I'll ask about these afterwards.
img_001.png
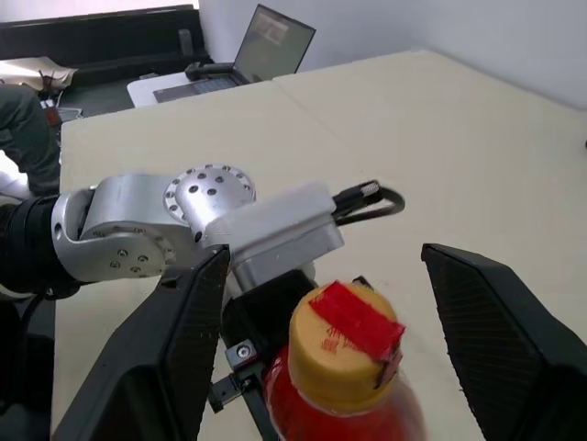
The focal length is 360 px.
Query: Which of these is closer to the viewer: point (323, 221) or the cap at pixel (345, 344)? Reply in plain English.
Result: The cap at pixel (345, 344) is closer to the camera.
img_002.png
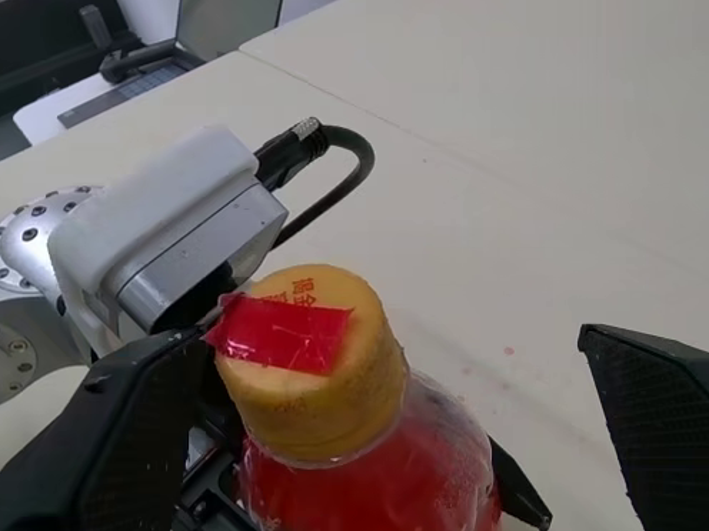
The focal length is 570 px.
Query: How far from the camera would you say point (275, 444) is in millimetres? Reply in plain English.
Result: That's 97 millimetres.
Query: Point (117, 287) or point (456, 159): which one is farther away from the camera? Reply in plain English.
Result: point (456, 159)
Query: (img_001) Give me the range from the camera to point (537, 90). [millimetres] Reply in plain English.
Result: Maybe 653 millimetres.
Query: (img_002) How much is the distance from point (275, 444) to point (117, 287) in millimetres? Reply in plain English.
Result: 47 millimetres
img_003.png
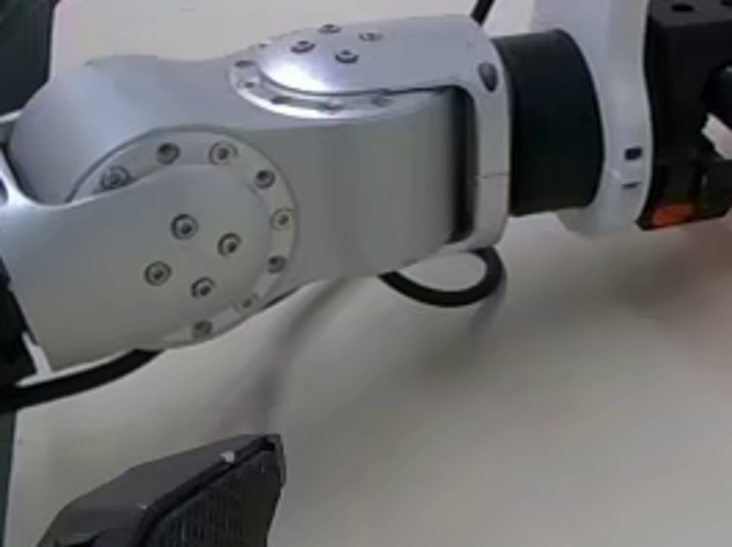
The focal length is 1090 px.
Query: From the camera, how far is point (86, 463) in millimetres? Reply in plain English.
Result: Close to 344 millimetres.
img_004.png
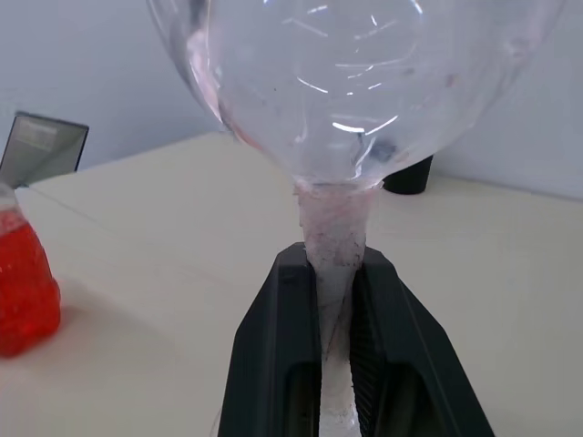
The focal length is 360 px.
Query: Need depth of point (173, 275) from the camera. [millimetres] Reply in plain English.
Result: Close to 350 millimetres.
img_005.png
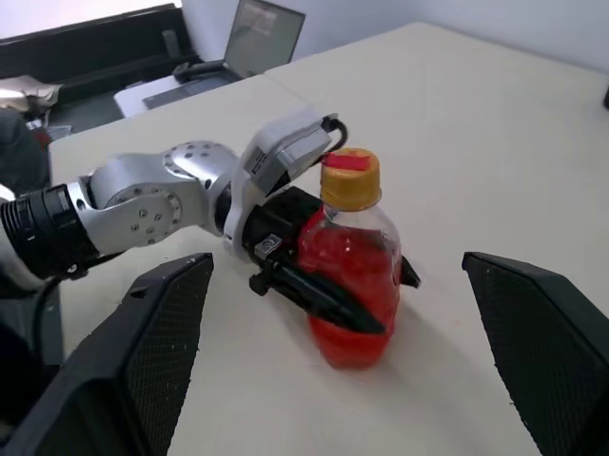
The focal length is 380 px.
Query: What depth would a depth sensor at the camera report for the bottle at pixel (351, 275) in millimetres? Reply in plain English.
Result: Close to 211 millimetres.
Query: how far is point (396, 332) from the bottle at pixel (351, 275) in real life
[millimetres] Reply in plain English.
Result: About 107 millimetres apart.
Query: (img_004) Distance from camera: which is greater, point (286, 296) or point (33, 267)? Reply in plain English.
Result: Point (33, 267), by depth.
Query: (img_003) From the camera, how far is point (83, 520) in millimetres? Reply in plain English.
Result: 82 millimetres, roughly.
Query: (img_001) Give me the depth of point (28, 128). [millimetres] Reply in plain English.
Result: I'd estimate 1413 millimetres.
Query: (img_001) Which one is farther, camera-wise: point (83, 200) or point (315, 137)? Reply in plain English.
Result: It's point (315, 137).
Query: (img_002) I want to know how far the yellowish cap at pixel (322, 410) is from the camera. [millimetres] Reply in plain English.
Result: Estimated at 89 millimetres.
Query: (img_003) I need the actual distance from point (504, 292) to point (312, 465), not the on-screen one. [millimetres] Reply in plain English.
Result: Estimated: 88 millimetres.
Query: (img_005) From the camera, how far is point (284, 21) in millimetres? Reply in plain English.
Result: I'd say 897 millimetres.
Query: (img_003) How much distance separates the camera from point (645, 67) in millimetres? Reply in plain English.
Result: Estimated at 274 millimetres.
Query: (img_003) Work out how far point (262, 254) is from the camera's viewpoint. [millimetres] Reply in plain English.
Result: 256 millimetres from the camera.
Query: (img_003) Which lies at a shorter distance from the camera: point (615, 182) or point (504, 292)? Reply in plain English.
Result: It looks like point (615, 182) is nearer.
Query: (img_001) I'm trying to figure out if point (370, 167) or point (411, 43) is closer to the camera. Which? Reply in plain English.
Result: Point (370, 167) is in front.
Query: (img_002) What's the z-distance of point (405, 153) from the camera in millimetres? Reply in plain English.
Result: Approximately 451 millimetres.
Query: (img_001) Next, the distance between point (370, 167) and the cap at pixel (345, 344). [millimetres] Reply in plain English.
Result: It comes to 418 millimetres.
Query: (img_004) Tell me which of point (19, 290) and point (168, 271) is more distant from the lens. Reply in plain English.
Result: Point (168, 271) is the farther one.
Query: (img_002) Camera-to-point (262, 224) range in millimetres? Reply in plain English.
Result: Close to 125 millimetres.
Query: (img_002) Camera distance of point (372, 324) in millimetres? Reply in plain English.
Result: 94 millimetres from the camera.
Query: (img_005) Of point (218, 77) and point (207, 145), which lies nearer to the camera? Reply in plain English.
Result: That's point (207, 145).
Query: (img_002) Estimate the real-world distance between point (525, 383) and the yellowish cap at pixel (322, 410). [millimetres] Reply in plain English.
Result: Looks like 215 millimetres.
